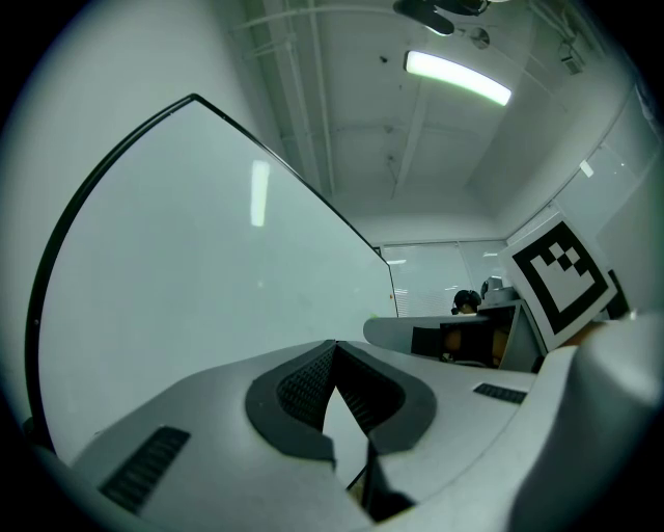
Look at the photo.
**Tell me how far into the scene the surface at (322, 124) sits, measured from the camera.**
1.57 meters

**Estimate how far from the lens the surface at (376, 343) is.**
0.13 meters

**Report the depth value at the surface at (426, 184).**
2.59 meters

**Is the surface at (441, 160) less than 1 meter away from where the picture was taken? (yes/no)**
no

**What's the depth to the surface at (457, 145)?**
1.77 meters

